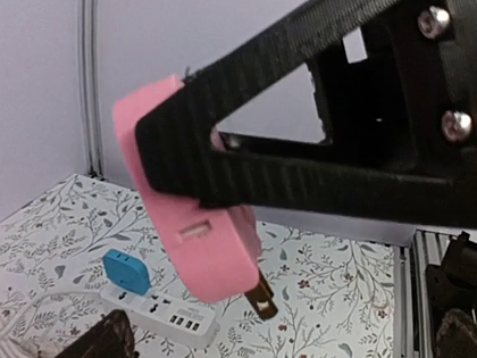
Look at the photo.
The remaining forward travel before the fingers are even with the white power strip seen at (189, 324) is 0.235 m.
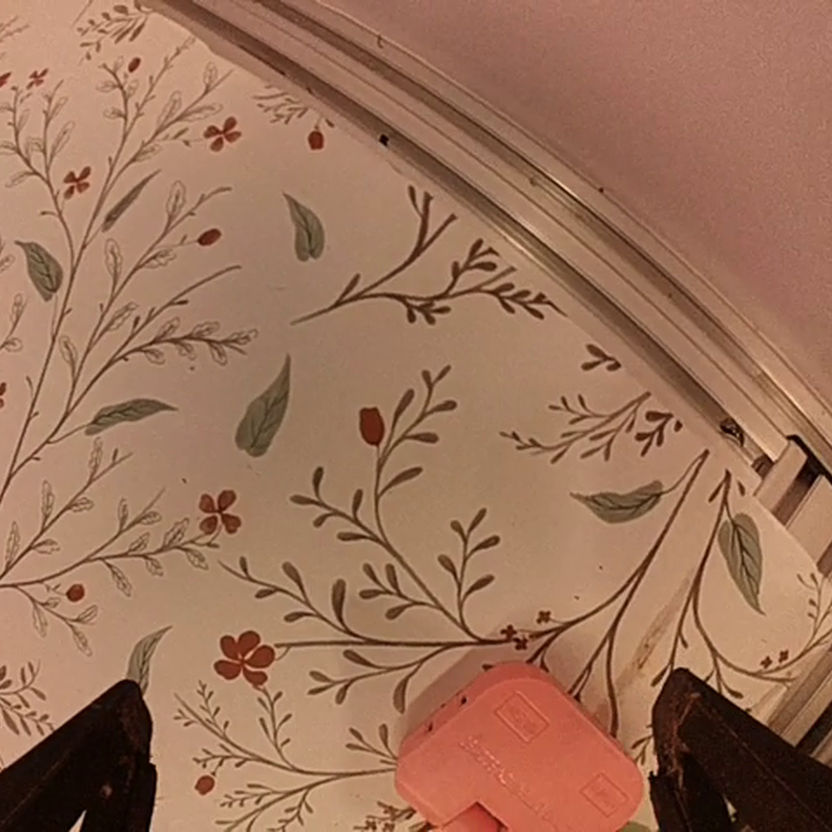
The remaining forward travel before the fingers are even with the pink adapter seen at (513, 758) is 0.027 m.
